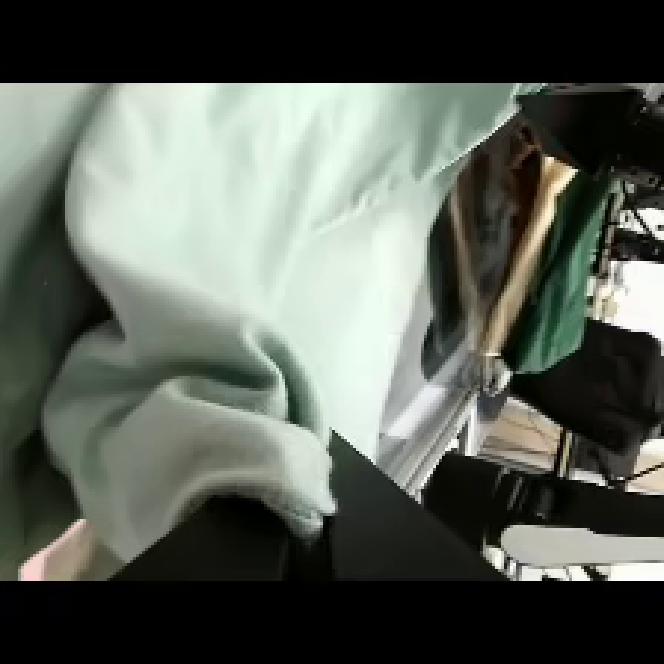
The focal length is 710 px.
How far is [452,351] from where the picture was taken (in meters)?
0.857

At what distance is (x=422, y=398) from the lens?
781 millimetres

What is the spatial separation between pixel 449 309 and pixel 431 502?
221 mm

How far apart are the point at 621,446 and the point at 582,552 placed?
1407mm

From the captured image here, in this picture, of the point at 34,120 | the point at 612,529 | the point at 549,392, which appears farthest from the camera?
the point at 549,392

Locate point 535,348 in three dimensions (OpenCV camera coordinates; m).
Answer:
(0.304, 0.006, 0.960)

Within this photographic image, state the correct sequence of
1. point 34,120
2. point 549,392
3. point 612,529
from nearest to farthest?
1. point 34,120
2. point 612,529
3. point 549,392

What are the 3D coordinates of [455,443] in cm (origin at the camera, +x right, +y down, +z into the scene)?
(17.6, 12.1, 86.1)

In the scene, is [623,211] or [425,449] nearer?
[425,449]

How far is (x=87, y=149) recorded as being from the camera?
0.249 meters

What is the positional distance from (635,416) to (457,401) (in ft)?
3.977

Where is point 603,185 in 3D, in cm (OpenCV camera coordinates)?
(34.4, -18.6, 83.4)

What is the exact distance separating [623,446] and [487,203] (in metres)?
1.361

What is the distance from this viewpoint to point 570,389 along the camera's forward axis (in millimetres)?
2008

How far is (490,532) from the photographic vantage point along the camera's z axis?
759 mm

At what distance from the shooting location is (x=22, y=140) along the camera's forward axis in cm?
23.1

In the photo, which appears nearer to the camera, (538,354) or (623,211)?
(538,354)

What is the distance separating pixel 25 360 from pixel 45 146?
0.075m

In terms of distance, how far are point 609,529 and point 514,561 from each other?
0.101 meters

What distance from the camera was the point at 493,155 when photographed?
2.733 feet

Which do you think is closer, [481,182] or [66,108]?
[66,108]

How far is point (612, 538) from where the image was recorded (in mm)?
708

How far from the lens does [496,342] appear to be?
97.2 cm
